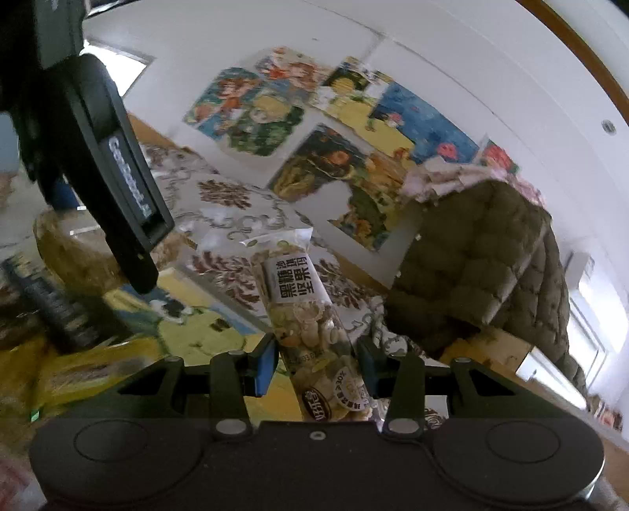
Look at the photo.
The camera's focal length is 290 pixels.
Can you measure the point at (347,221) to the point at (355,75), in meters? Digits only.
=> 0.702
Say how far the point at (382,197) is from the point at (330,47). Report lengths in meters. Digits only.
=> 0.800
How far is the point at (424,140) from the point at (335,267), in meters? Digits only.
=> 0.797
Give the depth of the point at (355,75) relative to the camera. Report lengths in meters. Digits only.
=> 1.132
